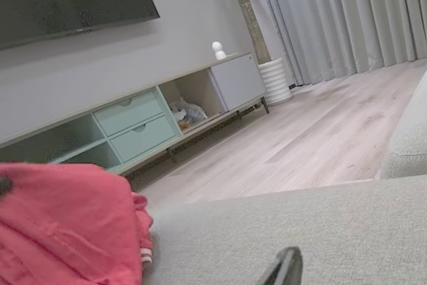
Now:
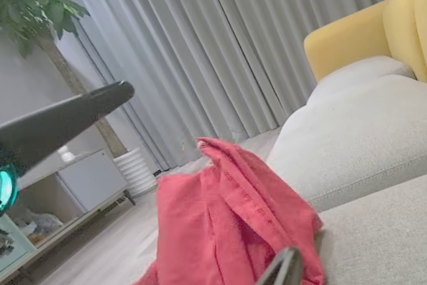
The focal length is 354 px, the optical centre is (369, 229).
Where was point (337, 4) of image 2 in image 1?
out of view
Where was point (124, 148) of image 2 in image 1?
[268, 56]
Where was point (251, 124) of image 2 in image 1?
[390, 51]
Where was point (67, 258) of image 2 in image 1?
[206, 149]
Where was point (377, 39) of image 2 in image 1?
out of view
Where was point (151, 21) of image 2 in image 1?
out of view
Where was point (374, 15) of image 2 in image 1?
out of view
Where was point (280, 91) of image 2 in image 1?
out of view
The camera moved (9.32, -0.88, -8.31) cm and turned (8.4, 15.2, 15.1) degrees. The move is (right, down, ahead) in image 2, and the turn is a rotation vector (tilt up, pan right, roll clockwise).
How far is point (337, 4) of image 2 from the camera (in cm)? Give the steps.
Same point in image 1: out of view, so can't triangulate
Depth ≈ 320.0 cm
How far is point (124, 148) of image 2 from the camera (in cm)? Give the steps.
Same point in image 1: (268, 56)
Lens distortion: small
Corrected for the turn = (268, 56) rotated by (-8.4, -15.2, -15.1) degrees = (125, 144)
Parallax in y = 144 − 148 = -4 px, too small to triangulate
Depth ≈ 305.7 cm
